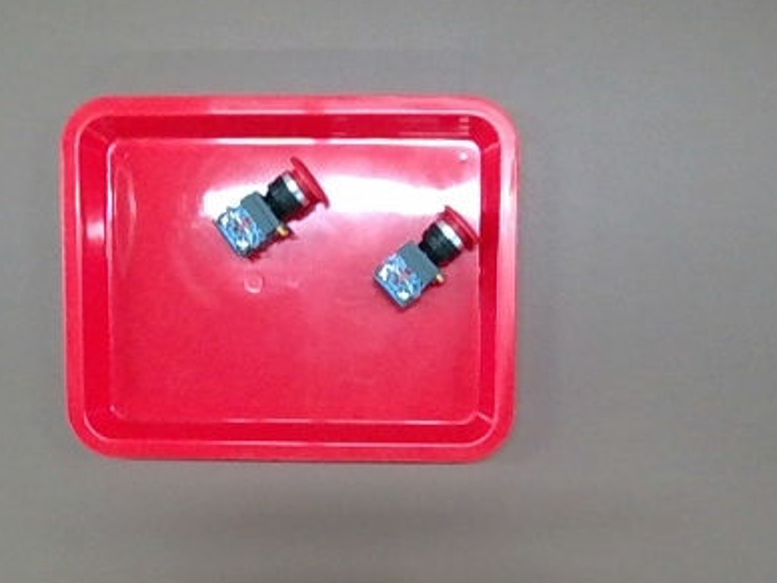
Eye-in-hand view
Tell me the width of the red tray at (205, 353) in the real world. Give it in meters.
0.328m
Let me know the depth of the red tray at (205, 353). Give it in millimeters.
598mm
